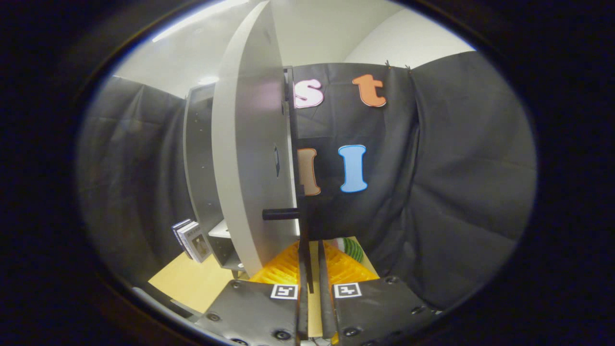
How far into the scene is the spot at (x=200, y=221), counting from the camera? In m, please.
Roughly 0.424 meters.
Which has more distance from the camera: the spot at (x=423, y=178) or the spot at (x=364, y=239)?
I think the spot at (x=364, y=239).
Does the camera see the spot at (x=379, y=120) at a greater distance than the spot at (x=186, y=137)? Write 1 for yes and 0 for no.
1
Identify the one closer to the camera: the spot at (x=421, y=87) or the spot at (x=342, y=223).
The spot at (x=421, y=87) is nearer.
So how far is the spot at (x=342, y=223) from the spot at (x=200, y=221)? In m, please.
roughly 0.763 meters
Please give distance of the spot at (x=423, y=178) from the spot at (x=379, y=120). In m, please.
Around 0.412 meters, point to point.
